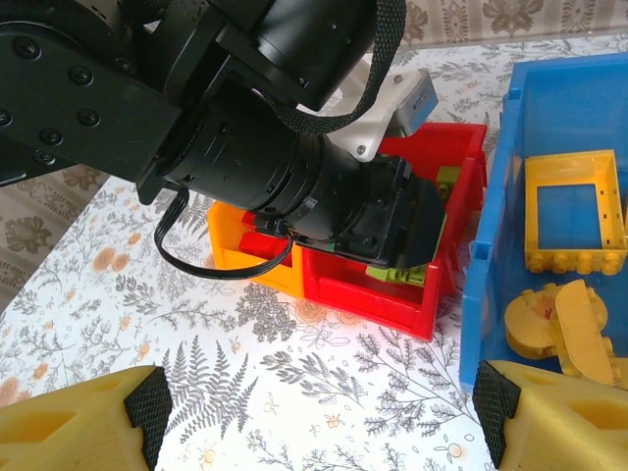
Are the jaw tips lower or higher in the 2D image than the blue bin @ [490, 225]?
lower
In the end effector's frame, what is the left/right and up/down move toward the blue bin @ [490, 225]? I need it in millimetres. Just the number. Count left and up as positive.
(-106, -22)
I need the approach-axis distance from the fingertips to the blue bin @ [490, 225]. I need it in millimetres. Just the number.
144
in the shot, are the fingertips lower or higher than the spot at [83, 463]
higher
